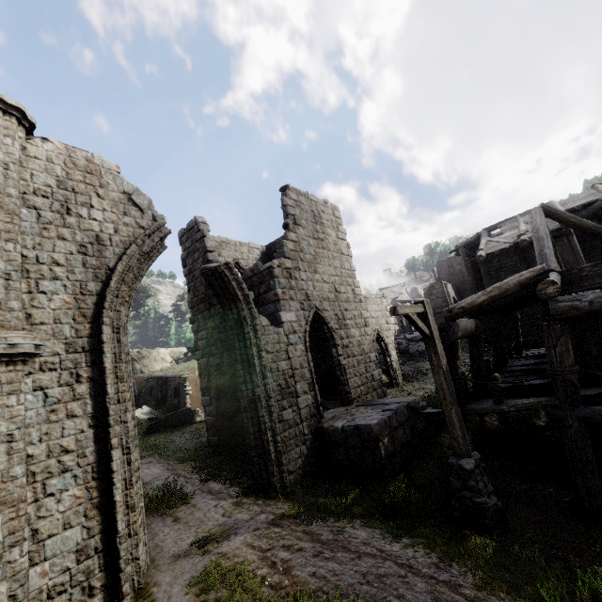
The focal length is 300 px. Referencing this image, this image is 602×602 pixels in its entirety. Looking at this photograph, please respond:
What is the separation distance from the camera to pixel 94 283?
6.51m

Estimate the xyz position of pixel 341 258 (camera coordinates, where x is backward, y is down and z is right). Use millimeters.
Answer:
(-14852, -2112, 2019)

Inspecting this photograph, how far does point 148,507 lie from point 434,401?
1169cm

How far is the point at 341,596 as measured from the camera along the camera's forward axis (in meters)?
4.80

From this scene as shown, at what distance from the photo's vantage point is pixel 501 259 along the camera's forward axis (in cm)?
2047

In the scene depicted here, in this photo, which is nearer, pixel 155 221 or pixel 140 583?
pixel 140 583

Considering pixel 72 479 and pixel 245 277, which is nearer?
pixel 72 479

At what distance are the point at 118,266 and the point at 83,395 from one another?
9.05 ft

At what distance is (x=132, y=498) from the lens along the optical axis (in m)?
5.80

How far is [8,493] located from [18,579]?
4.02ft

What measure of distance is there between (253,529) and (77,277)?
6769mm

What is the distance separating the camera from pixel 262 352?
360 inches

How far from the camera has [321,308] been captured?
12.4 meters

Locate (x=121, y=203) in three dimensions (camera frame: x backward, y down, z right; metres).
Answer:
(-7.47, -2.42, -4.45)

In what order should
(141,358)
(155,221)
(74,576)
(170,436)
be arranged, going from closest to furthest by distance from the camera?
(74,576) < (155,221) < (170,436) < (141,358)

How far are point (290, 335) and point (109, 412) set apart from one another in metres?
5.85

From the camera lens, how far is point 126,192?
7.62 meters

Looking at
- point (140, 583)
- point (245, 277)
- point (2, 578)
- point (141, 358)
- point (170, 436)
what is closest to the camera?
point (2, 578)

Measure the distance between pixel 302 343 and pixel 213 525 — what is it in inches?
225

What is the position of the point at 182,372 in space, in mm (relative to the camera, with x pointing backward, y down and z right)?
(-20391, 4875, -8061)

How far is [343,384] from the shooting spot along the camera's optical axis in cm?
1209

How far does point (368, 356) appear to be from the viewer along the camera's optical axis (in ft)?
46.0
